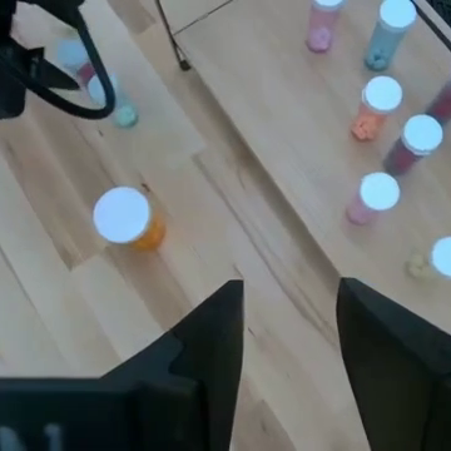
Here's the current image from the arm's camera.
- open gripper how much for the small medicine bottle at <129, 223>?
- 4.2 cm
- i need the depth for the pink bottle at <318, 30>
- 33.7 cm from the camera.
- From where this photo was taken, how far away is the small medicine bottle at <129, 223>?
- 31.8 cm, roughly.
